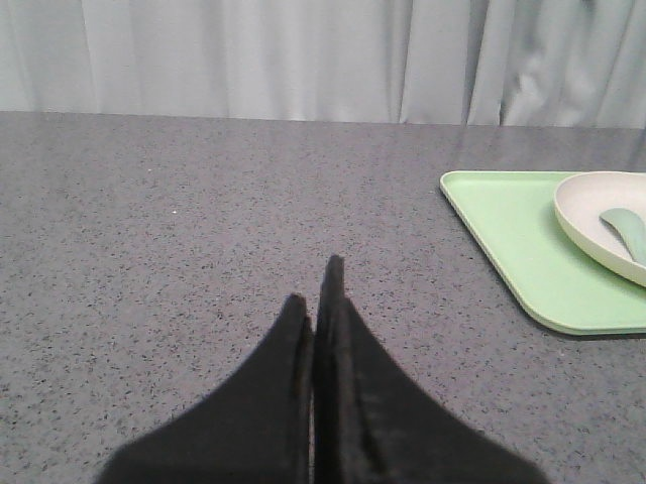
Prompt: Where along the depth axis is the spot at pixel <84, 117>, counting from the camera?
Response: 693 mm

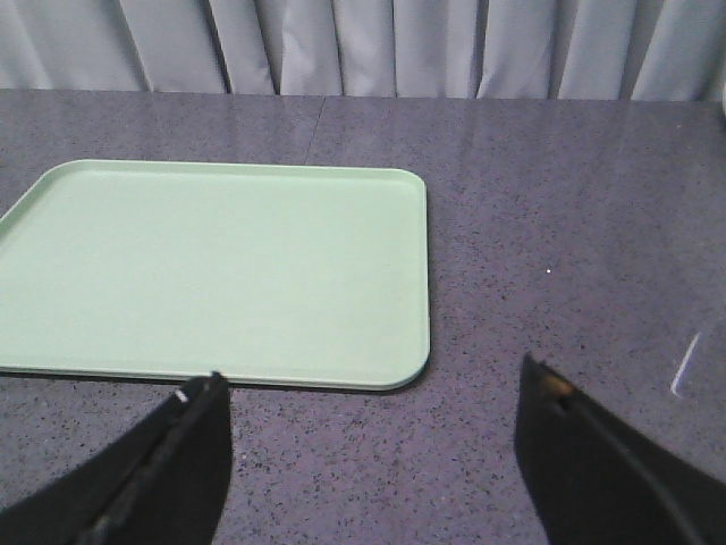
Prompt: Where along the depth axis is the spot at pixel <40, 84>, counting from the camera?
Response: 758 mm

